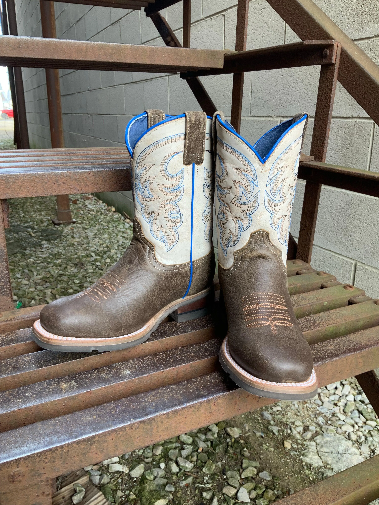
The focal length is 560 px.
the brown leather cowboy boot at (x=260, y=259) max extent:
347 mm
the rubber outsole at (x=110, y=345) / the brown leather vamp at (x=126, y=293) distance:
66 mm
